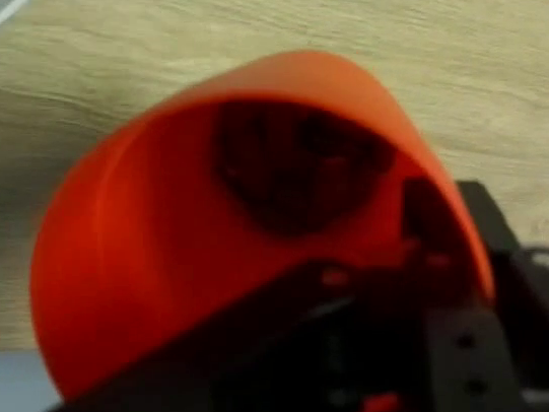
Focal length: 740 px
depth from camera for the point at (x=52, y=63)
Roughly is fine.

Approximately 33 centimeters

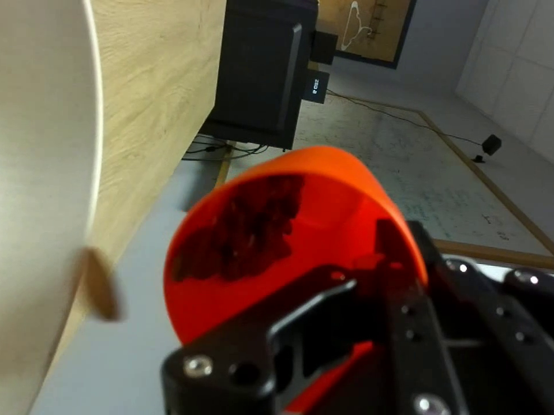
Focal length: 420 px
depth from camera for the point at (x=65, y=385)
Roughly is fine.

Approximately 49 centimeters

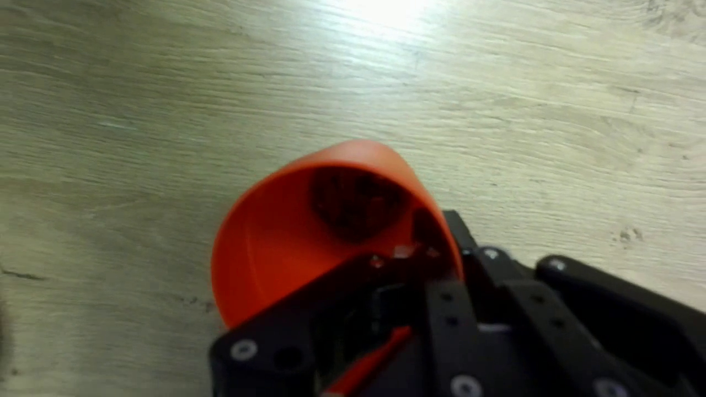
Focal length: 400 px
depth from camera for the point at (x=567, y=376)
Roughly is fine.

Approximately 7 centimeters

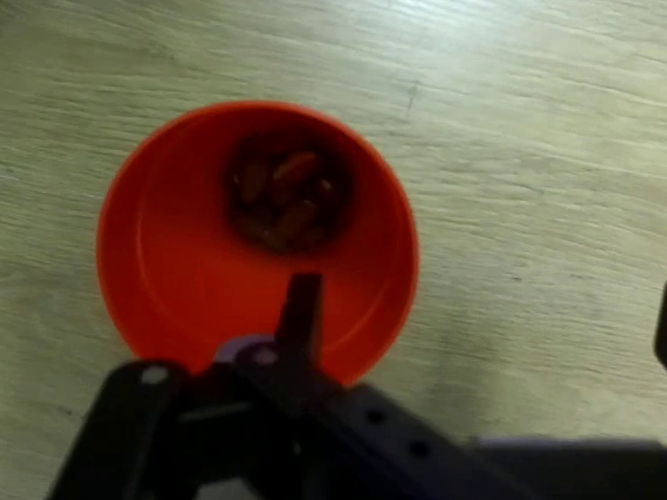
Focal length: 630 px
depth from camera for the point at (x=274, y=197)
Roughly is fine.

Approximately 26 centimeters

